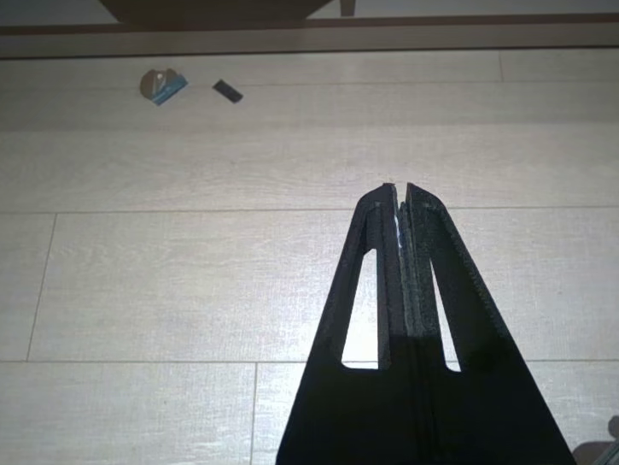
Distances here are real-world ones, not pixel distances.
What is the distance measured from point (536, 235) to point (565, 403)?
20.7 centimetres

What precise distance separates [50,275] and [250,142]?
1.033ft

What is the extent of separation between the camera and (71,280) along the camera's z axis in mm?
738

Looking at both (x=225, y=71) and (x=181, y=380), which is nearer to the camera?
(x=181, y=380)

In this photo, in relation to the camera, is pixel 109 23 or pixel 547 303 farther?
pixel 109 23

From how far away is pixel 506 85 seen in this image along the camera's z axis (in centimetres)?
77.2

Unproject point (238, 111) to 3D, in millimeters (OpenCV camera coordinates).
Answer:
(-100, -174, 801)

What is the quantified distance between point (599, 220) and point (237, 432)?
52.3 centimetres

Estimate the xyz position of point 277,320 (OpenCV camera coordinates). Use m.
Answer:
(-0.039, 0.107, 0.690)

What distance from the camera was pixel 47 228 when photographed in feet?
2.52

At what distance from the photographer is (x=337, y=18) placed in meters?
0.75

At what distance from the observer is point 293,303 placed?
2.284ft

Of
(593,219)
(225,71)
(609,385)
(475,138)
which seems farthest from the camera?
(225,71)

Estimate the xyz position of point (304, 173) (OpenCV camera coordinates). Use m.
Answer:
(-0.005, -0.080, 0.756)

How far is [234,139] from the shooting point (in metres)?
0.79

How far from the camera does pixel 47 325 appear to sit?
721 millimetres

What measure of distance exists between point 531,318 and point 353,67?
1.406 ft

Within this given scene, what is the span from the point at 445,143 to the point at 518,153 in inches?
3.96

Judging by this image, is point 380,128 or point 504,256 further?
point 380,128

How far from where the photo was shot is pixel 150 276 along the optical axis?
2.388ft

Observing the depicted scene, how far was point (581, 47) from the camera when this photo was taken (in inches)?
30.54

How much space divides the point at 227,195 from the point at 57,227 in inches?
9.11

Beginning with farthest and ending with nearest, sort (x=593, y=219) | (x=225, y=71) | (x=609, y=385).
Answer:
(x=225, y=71) > (x=593, y=219) > (x=609, y=385)
